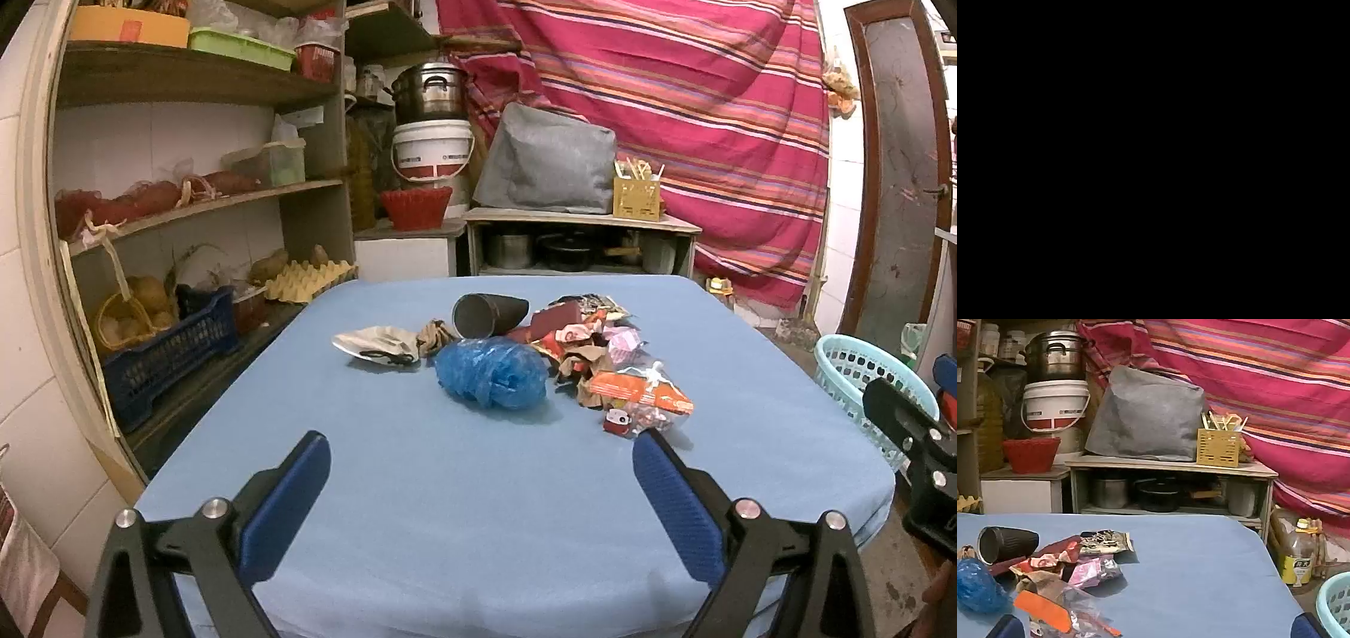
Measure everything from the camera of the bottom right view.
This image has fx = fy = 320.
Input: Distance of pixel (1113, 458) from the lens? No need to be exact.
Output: Approximately 1.3 m
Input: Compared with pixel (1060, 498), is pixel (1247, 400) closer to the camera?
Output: No
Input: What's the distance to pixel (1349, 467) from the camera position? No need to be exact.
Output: Approximately 1.4 m
